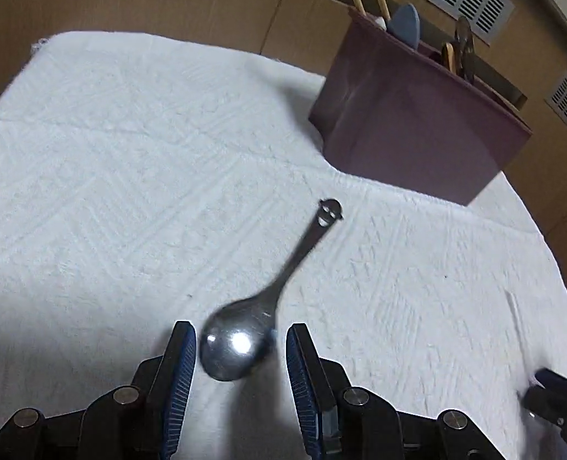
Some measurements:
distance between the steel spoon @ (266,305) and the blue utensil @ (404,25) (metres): 0.177
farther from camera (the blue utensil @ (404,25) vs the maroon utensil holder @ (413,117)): maroon utensil holder
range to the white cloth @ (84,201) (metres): 0.144
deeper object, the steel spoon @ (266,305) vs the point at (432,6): point at (432,6)
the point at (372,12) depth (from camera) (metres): 0.321
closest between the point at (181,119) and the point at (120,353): point at (120,353)
